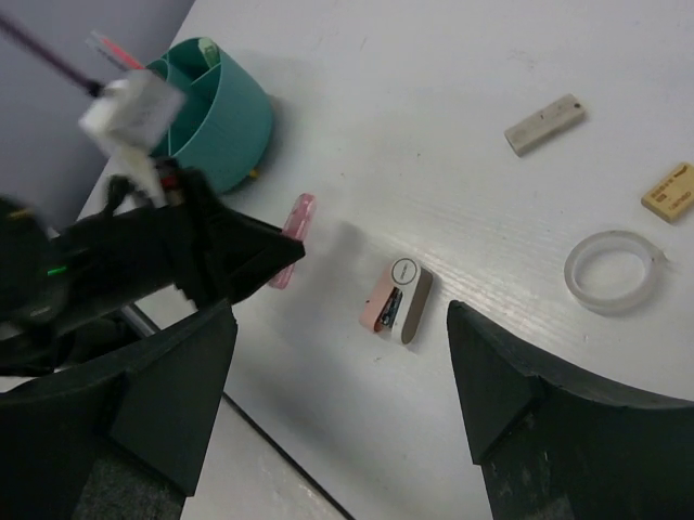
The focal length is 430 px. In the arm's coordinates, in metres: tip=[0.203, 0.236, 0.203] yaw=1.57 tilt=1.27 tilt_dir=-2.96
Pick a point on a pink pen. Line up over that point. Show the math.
Pink pen: pixel (297, 222)
Spot straight below the gripper: (485, 362)
Offset right in the picture ≈ -0.133 m
Offset up in the picture ≈ 0.118 m
Picture right, in the arm's axes = (cos(yaw), sin(yaw)) = (cos(1.57), sin(1.57)) = (0.001, 1.000)
Picture up, in the arm's axes = (-sin(yaw), cos(yaw)) = (-1.000, 0.001)
Move = offset right × picture right + offset up × picture up = -0.133 × (0.001, 1.000) + 0.118 × (-1.000, 0.001) = (-0.118, -0.133) m
Goal = tip + move = (0.203, 0.236) + (-0.118, -0.133) = (0.085, 0.103) m
Length of the move = √((-0.118)² + (-0.133)²) = 0.178 m
Lined up to begin with (within 0.02 m)? 0.178 ≥ 0.02, so no
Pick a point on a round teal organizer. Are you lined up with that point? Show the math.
Round teal organizer: pixel (218, 134)
Spot straight below the gripper: (485, 362)
Offset right in the picture ≈ -0.205 m
Offset up in the picture ≈ 0.211 m
Picture right, in the arm's axes = (cos(yaw), sin(yaw)) = (cos(1.57), sin(1.57)) = (0.001, 1.000)
Picture up, in the arm's axes = (-sin(yaw), cos(yaw)) = (-1.000, 0.001)
Move = offset right × picture right + offset up × picture up = -0.205 × (0.001, 1.000) + 0.211 × (-1.000, 0.001) = (-0.211, -0.205) m
Goal = tip + move = (0.203, 0.236) + (-0.211, -0.205) = (-0.008, 0.031) m
Length of the move = √((-0.211)² + (-0.205)²) = 0.294 m
Lined up (within 0.02 m)? 0.294 ≥ 0.02, so no
